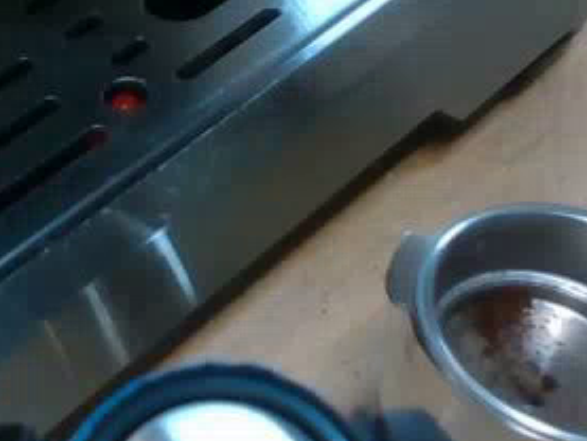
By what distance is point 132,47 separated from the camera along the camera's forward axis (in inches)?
12.32

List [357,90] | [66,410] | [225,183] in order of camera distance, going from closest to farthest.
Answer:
[66,410] → [225,183] → [357,90]

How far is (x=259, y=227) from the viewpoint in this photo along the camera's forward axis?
303 mm

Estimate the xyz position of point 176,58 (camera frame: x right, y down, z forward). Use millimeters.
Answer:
(-28, -39, 308)

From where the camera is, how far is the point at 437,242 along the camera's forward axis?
25.2 centimetres

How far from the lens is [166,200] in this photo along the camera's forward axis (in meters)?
0.28

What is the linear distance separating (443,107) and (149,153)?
9.6 cm

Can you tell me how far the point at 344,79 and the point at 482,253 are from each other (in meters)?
0.07

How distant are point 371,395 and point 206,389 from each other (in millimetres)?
219

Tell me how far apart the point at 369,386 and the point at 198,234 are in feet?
0.20

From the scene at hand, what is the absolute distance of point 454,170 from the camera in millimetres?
368

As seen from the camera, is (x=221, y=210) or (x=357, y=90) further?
(x=357, y=90)

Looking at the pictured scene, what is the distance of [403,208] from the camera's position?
35.7cm

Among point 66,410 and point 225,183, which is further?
point 225,183

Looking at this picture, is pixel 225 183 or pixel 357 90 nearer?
pixel 225 183

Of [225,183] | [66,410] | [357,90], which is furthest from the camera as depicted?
[357,90]

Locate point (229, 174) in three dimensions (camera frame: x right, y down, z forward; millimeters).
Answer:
(-14, -10, 291)

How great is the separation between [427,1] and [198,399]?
0.25m

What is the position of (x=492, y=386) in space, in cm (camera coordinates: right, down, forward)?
(3.9, 3.3, 25.6)

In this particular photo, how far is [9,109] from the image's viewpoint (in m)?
0.29

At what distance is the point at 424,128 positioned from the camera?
380 mm

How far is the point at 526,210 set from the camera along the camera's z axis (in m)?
0.26

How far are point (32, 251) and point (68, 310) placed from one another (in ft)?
0.05
